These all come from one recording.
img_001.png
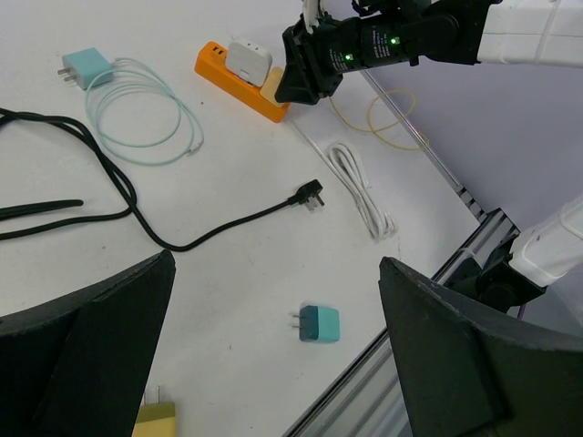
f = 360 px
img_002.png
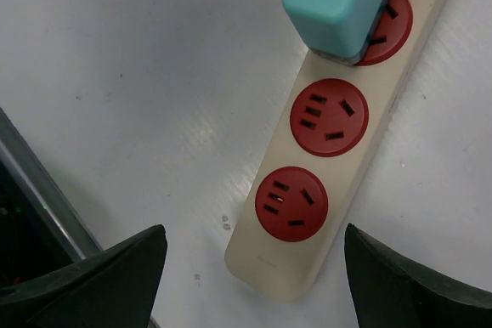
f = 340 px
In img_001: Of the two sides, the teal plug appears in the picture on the left.
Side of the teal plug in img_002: right.
